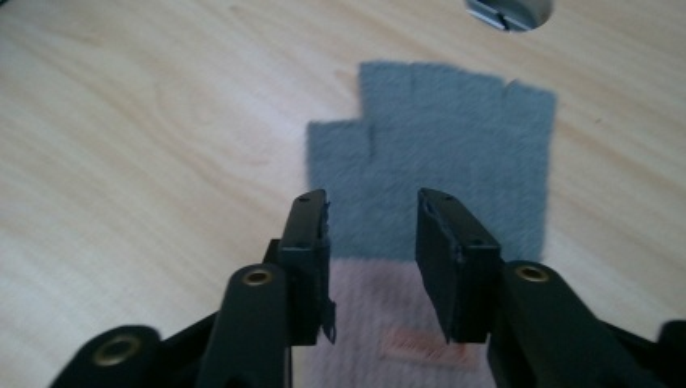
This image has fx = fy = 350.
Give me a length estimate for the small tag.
3.8 centimeters
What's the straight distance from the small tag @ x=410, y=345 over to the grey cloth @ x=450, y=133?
10.4 centimeters
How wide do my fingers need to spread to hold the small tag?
1.1 centimeters
